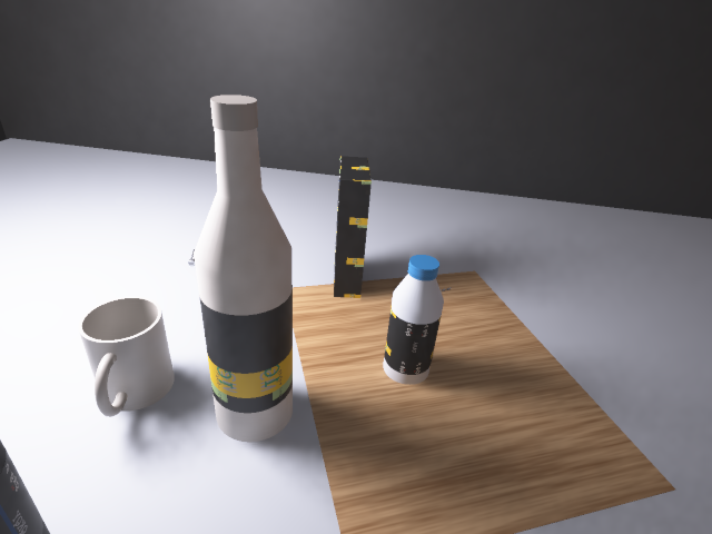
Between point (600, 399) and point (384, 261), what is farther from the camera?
point (384, 261)

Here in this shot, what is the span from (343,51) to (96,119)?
62.5 cm

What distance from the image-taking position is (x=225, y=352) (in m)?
0.36

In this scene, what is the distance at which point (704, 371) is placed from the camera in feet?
1.80

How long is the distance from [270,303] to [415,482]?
20.8 cm

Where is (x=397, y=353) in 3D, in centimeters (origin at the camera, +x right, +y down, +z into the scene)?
(4.5, 9.3, 47.7)

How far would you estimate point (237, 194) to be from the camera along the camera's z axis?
1.023ft

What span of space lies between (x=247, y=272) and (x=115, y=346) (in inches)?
6.64

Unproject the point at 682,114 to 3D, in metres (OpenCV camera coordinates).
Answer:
(0.659, -0.309, 0.892)

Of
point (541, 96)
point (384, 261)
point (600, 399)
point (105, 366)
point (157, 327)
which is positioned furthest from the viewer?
point (541, 96)

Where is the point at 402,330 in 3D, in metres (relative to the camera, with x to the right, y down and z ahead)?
(0.048, 0.067, 0.460)

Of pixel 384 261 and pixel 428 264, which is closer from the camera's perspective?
pixel 428 264

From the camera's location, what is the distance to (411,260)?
1.451 ft

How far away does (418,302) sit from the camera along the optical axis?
1.448 feet

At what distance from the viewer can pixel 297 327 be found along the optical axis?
56.5 cm

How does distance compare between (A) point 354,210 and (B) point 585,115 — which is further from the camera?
(B) point 585,115

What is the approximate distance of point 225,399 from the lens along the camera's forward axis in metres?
0.39

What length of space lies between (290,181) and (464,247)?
17.00 inches

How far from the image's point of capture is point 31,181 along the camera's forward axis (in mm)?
898

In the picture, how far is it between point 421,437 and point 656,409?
0.899 ft

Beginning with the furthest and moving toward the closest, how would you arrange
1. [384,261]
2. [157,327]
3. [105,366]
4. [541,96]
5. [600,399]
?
[541,96], [384,261], [600,399], [157,327], [105,366]

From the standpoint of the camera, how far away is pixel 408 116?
965 mm

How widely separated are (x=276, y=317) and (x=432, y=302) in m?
0.17
